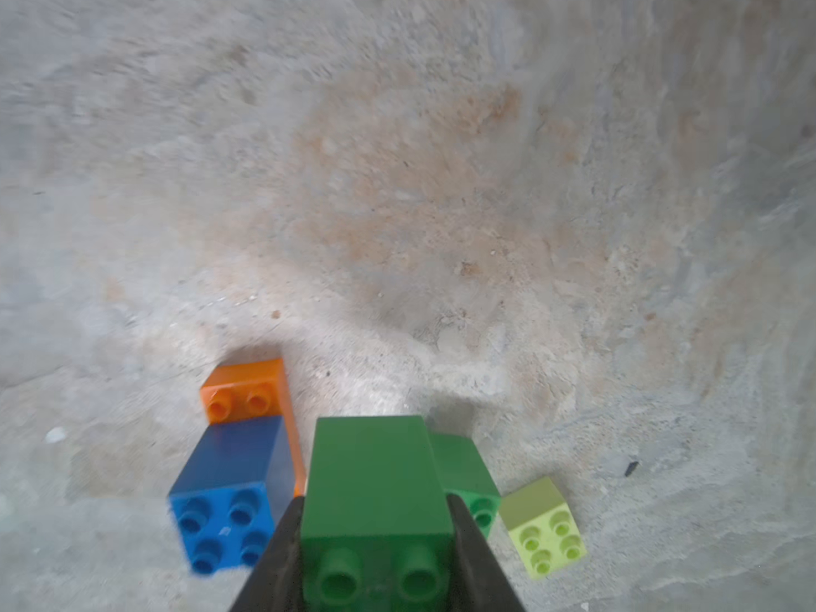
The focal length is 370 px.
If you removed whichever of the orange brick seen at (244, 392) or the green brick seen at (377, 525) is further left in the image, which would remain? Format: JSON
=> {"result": "the green brick"}
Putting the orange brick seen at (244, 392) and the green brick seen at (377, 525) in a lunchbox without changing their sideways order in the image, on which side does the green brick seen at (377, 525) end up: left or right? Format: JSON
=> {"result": "right"}
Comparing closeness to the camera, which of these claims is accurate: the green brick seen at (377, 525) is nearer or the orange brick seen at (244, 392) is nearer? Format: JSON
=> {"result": "the green brick is nearer"}
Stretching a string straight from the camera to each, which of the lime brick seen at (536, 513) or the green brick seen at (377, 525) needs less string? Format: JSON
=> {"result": "the green brick"}
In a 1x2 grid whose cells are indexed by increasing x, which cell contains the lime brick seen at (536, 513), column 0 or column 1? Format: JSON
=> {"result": "column 1"}
